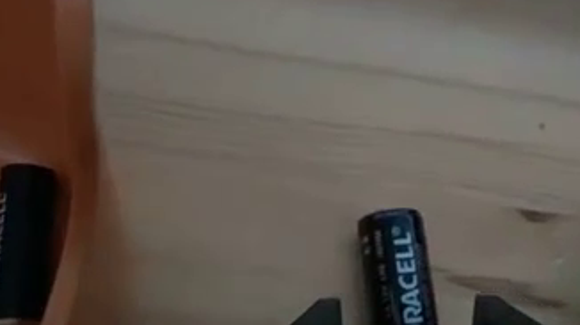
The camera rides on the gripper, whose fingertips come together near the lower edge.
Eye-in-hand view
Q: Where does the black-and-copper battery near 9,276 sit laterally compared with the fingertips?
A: 2.8 inches left
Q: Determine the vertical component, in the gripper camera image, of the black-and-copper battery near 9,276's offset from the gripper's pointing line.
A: 0.3 inches up
